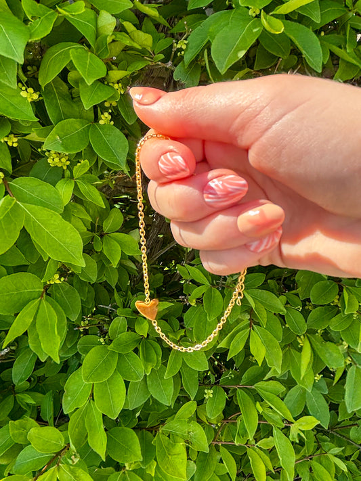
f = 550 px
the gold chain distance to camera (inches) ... 8.3
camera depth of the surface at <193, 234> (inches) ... 7.4
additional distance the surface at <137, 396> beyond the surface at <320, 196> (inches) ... 1.2
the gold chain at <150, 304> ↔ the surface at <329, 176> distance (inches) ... 3.2
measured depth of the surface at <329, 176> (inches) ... 7.3
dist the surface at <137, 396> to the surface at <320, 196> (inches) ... 4.3
